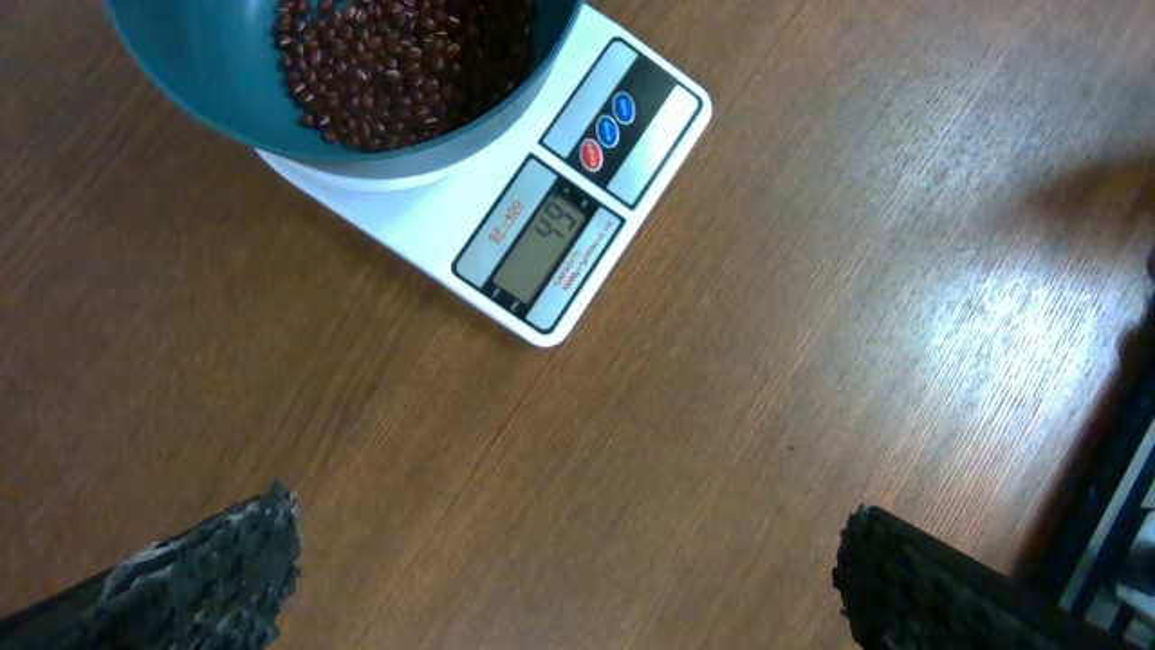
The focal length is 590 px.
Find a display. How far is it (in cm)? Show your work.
Position in the image: (560, 219)
Edge pixels: (509, 293), (571, 202)
Size in the image = √((571 - 509)² + (293 - 202)²) = 110 px
Real size ≈ 5.3 cm
Distance from the camera = focal length · real size / size in the image = 590 · 5.3 / 110 = 28.4 cm
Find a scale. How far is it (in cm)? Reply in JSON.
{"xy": [515, 228], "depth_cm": 27.6}
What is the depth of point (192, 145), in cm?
29.4
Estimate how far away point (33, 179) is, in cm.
28.9
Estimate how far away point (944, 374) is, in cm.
30.0
